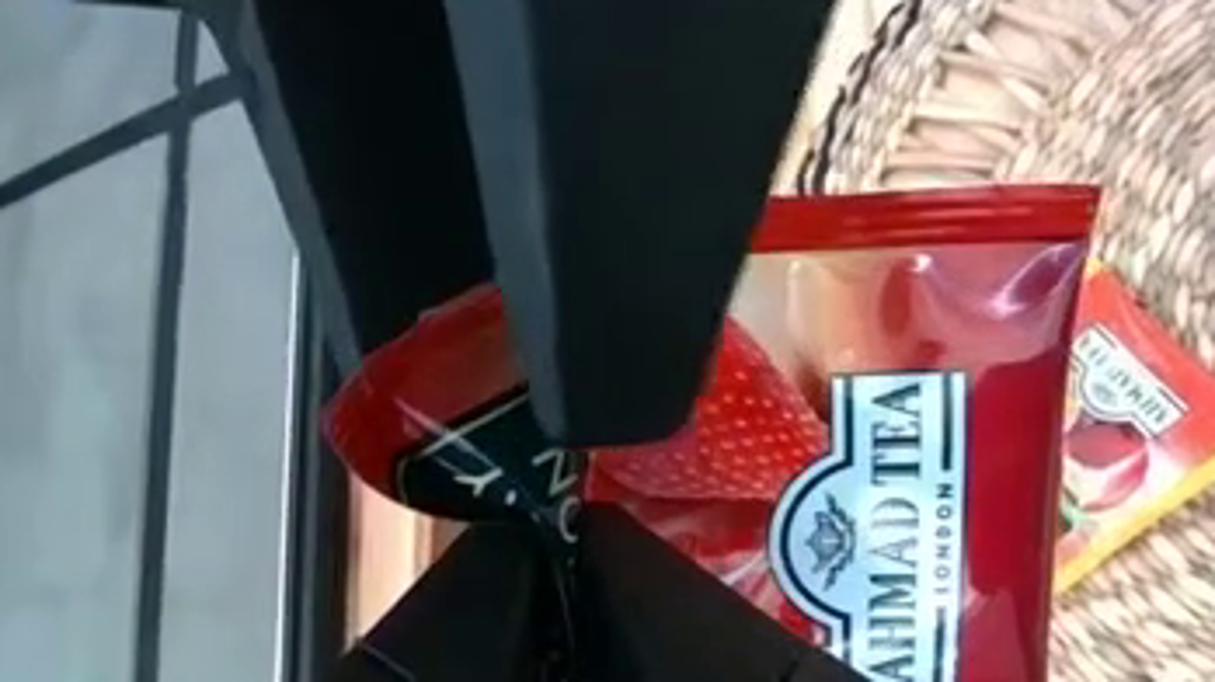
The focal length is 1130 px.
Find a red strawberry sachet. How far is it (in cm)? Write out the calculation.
Location: (851, 478)
Edge pixels: (328, 416), (1056, 479)
Size in the image = √((1056 − 328)² + (479 − 416)²) = 731 px
True size ≈ 6.7 cm
Distance = focal length × true size / size in the image = 1130 × 6.7 / 731 = 10.4 cm
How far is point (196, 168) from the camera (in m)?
2.206
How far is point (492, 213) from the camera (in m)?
0.082
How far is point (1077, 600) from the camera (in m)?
0.297
